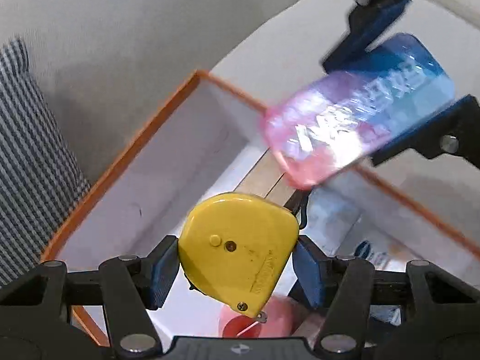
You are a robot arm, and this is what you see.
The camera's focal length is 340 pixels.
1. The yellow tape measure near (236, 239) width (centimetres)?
4.3 centimetres
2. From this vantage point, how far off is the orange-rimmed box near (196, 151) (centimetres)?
34.1 centimetres
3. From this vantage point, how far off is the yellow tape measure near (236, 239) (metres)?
0.132 metres
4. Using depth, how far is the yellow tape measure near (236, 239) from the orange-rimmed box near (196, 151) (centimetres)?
21.8 centimetres
